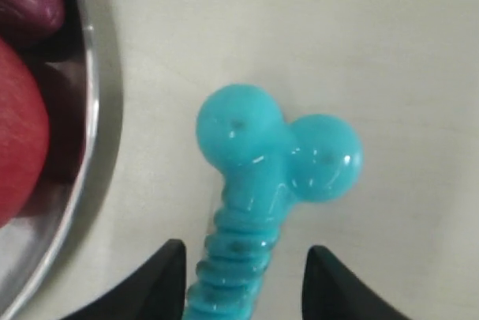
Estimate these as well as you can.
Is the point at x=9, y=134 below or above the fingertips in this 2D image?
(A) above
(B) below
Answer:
A
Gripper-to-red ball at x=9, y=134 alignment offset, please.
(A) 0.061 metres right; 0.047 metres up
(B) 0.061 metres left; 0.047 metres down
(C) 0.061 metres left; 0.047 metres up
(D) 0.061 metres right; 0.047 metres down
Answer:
C
